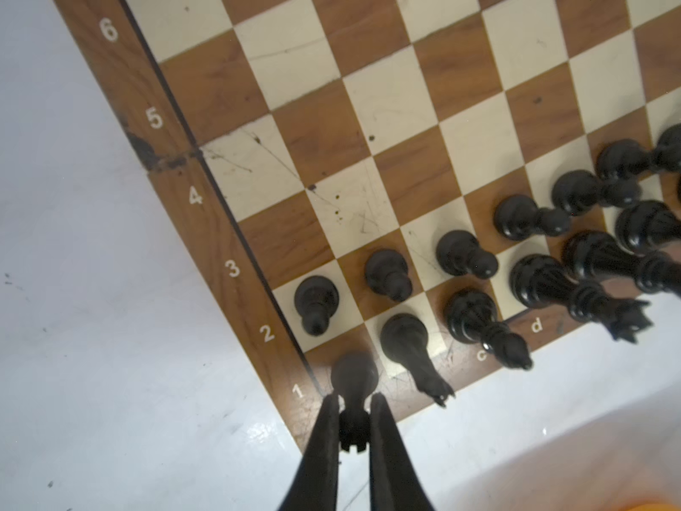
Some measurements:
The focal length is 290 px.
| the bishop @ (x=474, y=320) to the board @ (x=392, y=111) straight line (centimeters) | 7.4 |
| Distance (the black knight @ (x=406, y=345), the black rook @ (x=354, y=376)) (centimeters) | 2.3 |
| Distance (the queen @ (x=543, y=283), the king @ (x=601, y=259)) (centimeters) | 2.3 |
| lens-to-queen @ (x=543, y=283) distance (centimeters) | 9.8 |
